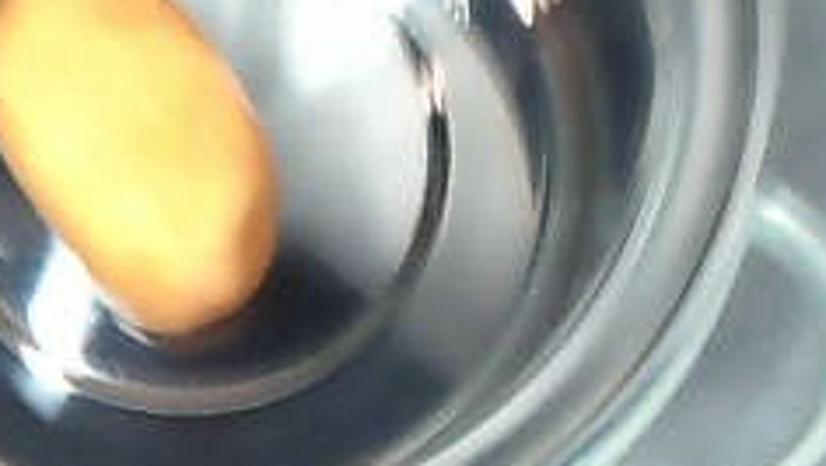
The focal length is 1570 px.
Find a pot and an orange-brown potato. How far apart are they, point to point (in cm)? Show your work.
Pot: pixel (694, 113), depth ≈ 31.8 cm
Orange-brown potato: pixel (124, 145), depth ≈ 33.9 cm
Difference across the image ≈ 11.7 cm
Depth difference = 33.9 - 31.8 = 2.1 cm
Distance = √(difference across the image² + depth difference²) = √(11.7² + 2.1²) = 11.9 cm
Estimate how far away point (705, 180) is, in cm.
31.3
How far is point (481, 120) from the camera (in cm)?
42.1
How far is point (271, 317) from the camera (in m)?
0.41
